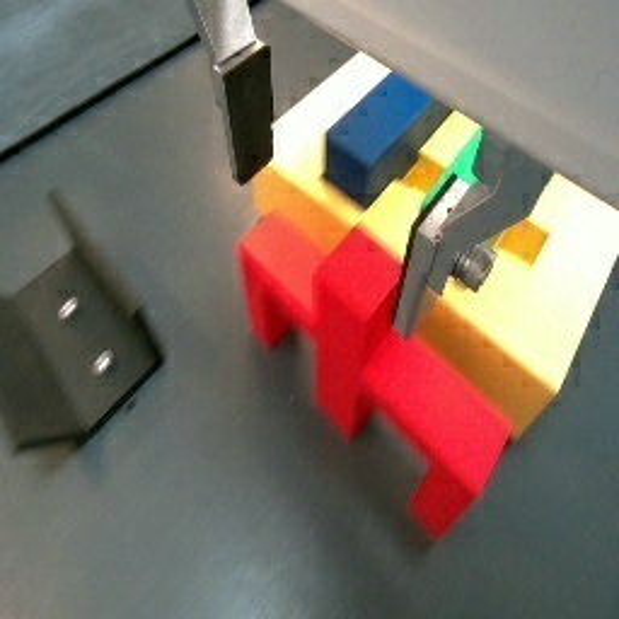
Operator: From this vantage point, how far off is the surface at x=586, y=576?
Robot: 19.8 cm
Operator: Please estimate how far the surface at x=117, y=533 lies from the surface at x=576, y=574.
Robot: 25.1 cm
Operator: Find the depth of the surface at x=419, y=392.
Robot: 17.4 cm
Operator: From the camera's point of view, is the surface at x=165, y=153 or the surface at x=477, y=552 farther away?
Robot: the surface at x=165, y=153
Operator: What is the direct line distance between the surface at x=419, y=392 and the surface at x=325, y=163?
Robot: 13.5 cm
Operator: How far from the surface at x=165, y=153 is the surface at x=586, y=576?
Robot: 39.6 cm
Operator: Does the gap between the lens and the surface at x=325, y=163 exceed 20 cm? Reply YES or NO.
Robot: YES
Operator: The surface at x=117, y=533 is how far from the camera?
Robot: 21.3 cm
